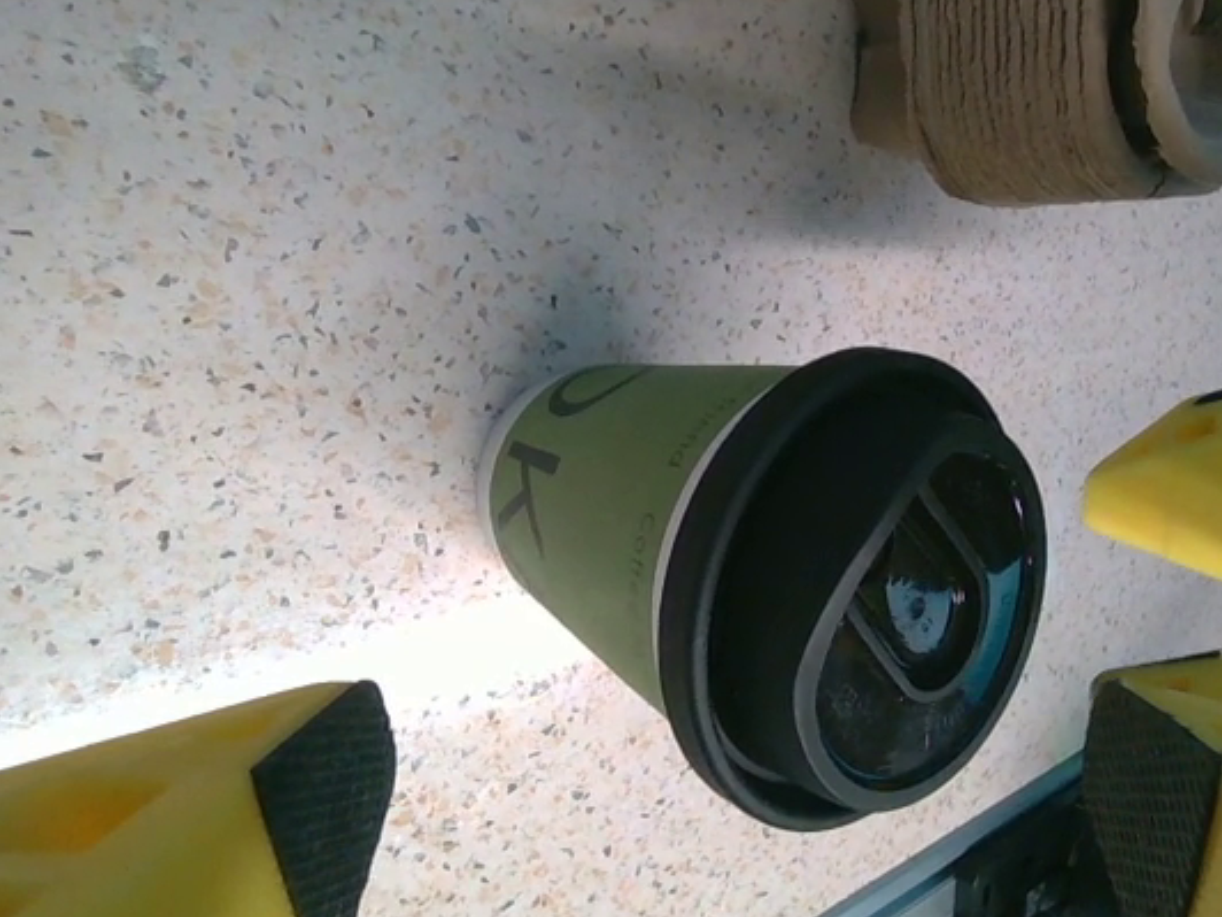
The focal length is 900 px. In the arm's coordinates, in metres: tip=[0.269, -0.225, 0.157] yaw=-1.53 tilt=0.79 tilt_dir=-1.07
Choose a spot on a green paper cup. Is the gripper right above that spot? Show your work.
Green paper cup: at (800, 552)
Where the gripper would land: (309, 479)
Offset right in the picture ≈ 0.036 m
Offset up in the picture ≈ 0.005 m, ignoring height (the point only appears below the landing spot because of the viewpoint)
Picture right, in the arm's axes = (cos(yaw), sin(yaw)) = (cos(-1.53), sin(-1.53)) = (0.041, -0.999)
Picture up, in the arm's axes = (-sin(yaw), cos(yaw)) = (0.999, 0.041)
Move = offset right · picture right + offset up · picture up = 0.036 · (0.041, -0.999) + 0.005 · (0.999, 0.041) = (0.006, -0.036) m
Target = tip + move = (0.269, -0.225) + (0.006, -0.036) = (0.275, -0.261) m
Distance to move = √(0.006² + (-0.036)²) = 0.036 m
Lined up (within 0.02 m)? 0.036 ≥ 0.02, so no
